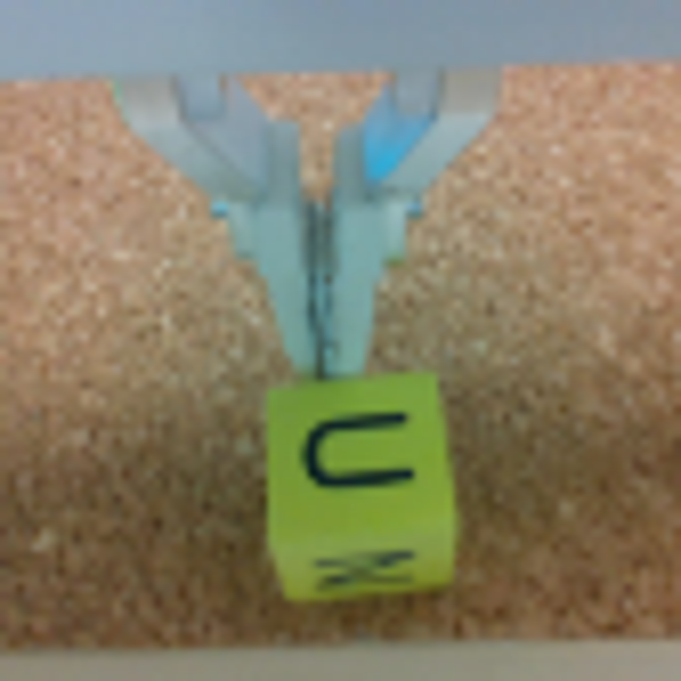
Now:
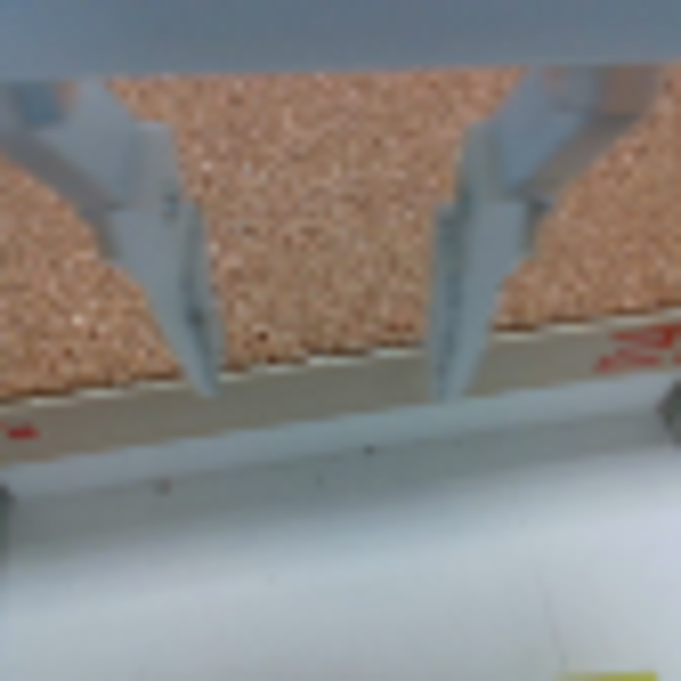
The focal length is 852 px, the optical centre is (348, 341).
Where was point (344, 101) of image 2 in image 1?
[454, 240]
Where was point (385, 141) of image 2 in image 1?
[502, 306]
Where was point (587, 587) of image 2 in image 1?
out of view
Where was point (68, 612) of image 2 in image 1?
out of view
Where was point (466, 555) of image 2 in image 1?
out of view
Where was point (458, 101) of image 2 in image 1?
[612, 253]
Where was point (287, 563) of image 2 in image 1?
out of view
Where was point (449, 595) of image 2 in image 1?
out of view
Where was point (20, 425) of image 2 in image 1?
out of view
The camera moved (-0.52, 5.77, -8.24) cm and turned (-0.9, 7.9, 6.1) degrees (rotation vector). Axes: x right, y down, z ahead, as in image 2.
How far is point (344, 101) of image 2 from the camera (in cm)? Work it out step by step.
Match in image 1: (454, 240)
Lens distortion: small
Without the rotation = (454, 240) rotated by (0.9, -7.9, -6.1) degrees = (324, 223)
Parallax in y = 223 − 101 = 122 px
Pixels from centre = 223 − 341 = -118 px
Depth = (focal length × move down − pixels from centre × move ahead) / parallax = (852 × 5.77 − (-118) × (-8.24)) / 122 = (4916.04 − 972.32) / 122 = 3943.72 / 122 = 32.3 cm
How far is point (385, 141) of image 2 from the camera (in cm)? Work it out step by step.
Match in image 1: (502, 306)
Lens distortion: small
Without the rotation = (502, 306) rotated by (0.9, -7.9, -6.1) degrees = (378, 283)
Parallax in y = 283 − 141 = 142 px
Pixels from centre = 283 − 341 = -58 px
Depth = (focal length × move down − pixels from centre × move ahead) / parallax = (852 × 5.77 − (-58) × (-8.24)) / 142 = (4916.04 − 477.92) / 142 = 4438.12 / 142 = 31.3 cm
